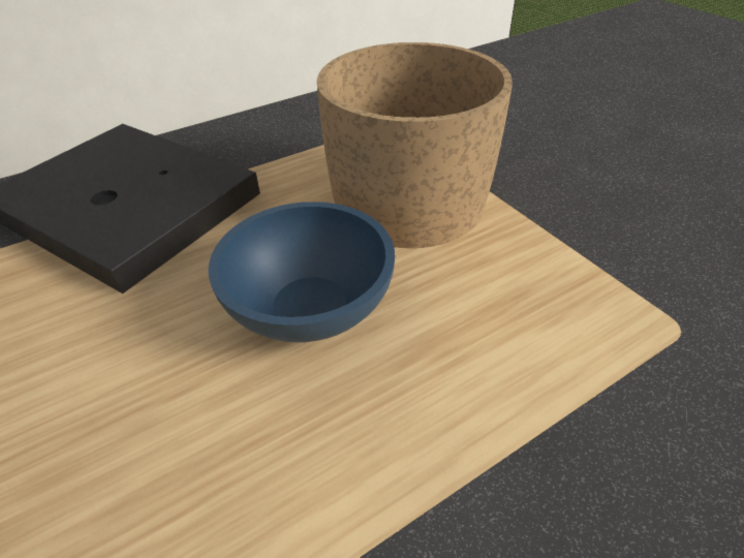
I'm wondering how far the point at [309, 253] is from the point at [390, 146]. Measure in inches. 3.1 inches
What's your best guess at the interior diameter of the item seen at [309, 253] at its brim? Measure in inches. 3.4 inches
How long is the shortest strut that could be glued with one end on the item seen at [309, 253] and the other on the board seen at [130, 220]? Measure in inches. 2.1 inches
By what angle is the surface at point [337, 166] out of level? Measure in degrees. 87 degrees
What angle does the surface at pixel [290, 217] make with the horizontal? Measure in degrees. 81 degrees
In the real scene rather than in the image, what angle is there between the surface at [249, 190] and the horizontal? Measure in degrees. 90 degrees
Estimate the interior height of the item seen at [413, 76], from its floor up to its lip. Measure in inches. 3.3 inches
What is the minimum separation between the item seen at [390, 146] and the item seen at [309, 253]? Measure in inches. 0.6 inches
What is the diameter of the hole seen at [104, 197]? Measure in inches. 0.7 inches
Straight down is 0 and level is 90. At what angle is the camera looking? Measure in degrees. 46 degrees
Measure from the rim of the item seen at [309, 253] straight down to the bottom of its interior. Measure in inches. 1.4 inches
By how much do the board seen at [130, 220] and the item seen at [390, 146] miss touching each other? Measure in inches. 2.1 inches
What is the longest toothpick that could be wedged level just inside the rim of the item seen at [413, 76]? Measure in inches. 4.1 inches
